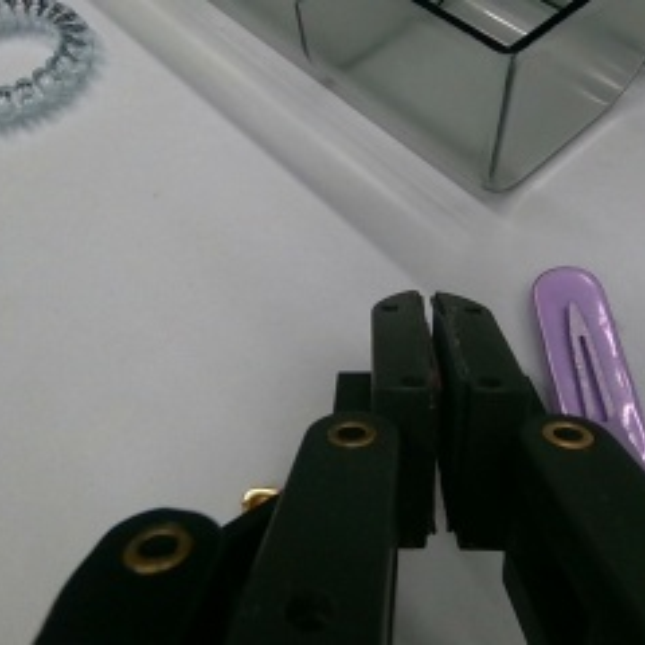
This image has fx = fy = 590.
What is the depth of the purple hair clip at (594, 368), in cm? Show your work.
Real size ≈ 1.4 cm
Endpoints: (552, 382), (624, 360)
Size in pixels = √((624 - 552)² + (382 - 360)²) = 75 px
Distance = focal length · real size / size in pixels = 590 · 1.4 / 75 = 11.0 cm
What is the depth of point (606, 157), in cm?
14.2
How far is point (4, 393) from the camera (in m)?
0.120
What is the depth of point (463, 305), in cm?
9.5
